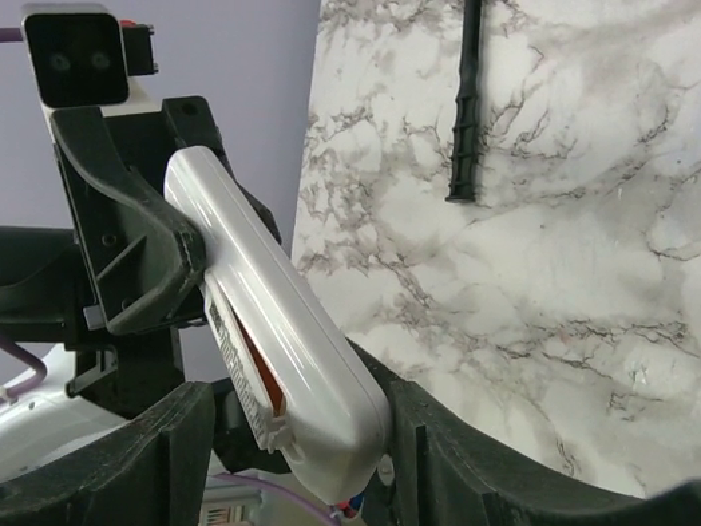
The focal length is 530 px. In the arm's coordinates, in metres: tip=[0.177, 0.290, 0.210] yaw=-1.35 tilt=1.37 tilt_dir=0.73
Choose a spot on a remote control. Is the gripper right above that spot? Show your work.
Remote control: at (278, 341)
Going straight down, the gripper lands at: (300, 393)
Offset right in the image ≈ 0.004 m
Offset up in the image ≈ 0.013 m
Image right, in the arm's axes = (cos(yaw), sin(yaw)) = (cos(-1.35), sin(-1.35)) = (0.219, -0.976)
Image up, in the arm's axes = (-sin(yaw), cos(yaw)) = (0.976, 0.219)
Move = offset right × image right + offset up × image up = 0.004 × (0.219, -0.976) + 0.013 × (0.976, 0.219) = (0.014, -0.001) m
Target = tip + move = (0.177, 0.290) + (0.014, -0.001) = (0.191, 0.289) m
Distance to move = √(0.014² + (-0.001)²) = 0.014 m
Lined up (within 0.02 m)? 0.014 < 0.02, so yes
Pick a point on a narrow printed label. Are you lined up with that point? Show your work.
Narrow printed label: at (222, 337)
Going straight down, the gripper lands at: (300, 393)
Offset right in the image ≈ -0.028 m
Offset up in the image ≈ 0.018 m
Image right, in the arm's axes = (cos(yaw), sin(yaw)) = (cos(-1.35), sin(-1.35)) = (0.219, -0.976)
Image up, in the arm's axes = (-sin(yaw), cos(yaw)) = (0.976, 0.219)
Move = offset right × image right + offset up × image up = -0.028 × (0.219, -0.976) + 0.018 × (0.976, 0.219) = (0.011, 0.031) m
Target = tip + move = (0.177, 0.290) + (0.011, 0.031) = (0.188, 0.321) m
Distance to move = √(0.011² + 0.031²) = 0.033 m
Lined up (within 0.02 m)? 0.033 ≥ 0.02, so no
